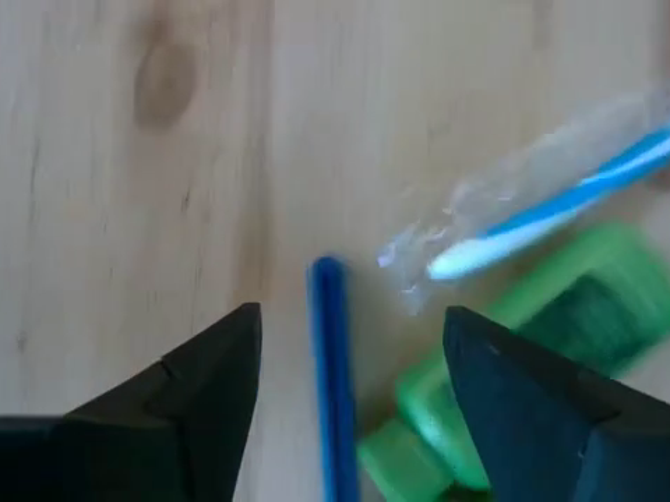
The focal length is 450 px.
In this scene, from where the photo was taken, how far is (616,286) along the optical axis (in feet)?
0.422

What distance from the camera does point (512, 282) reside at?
0.145 metres

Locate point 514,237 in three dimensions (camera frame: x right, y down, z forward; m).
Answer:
(0.054, -0.004, 0.139)

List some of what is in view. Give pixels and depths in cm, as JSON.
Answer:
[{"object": "thin blue stick", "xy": [331, 366], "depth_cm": 12.9}]

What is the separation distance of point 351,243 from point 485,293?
0.045 m

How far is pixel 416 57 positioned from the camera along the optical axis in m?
0.140

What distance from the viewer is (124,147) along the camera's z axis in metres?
0.125

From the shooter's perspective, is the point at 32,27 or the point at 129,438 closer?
the point at 129,438

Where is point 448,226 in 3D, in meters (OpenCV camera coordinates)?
(0.035, -0.007, 0.142)

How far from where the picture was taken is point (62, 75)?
0.398 ft

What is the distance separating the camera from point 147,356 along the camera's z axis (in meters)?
0.127

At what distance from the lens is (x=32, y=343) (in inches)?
4.78

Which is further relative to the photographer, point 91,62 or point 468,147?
point 468,147

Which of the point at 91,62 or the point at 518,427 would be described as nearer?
the point at 518,427

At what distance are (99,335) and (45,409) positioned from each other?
0.026m

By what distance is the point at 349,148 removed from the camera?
137mm

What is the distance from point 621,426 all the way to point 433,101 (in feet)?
0.354
